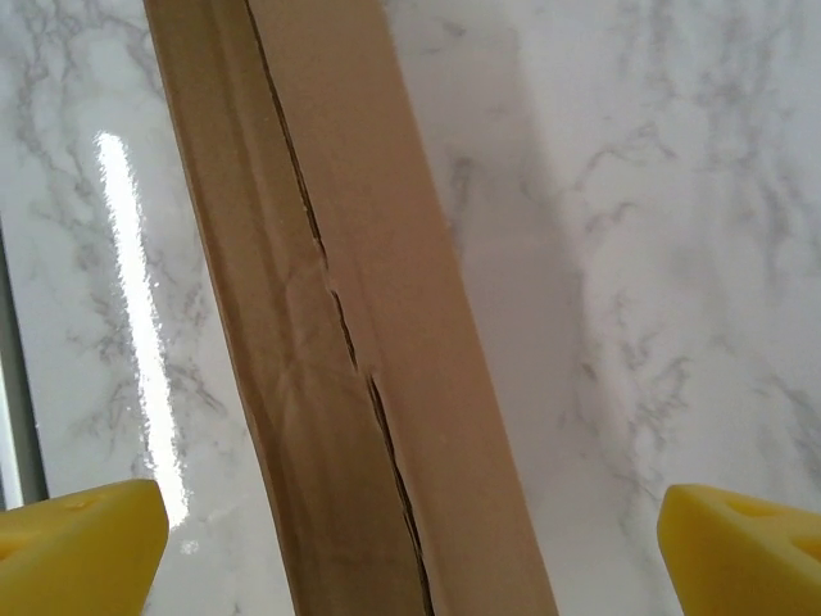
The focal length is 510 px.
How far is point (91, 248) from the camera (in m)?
0.28
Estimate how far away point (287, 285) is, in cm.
13.1
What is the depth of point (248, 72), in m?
0.13
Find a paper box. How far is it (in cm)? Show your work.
Position in the image: (332, 321)
Opposite edges: (227, 339), (459, 279)
Size in pixels = sqrt((459 - 227)^2 + (339 - 279)^2) = 240 px
Real size ≈ 6.3 cm
Depth = focal length * real size / size in pixels = 510 * 6.3 / 240 = 13.4 cm
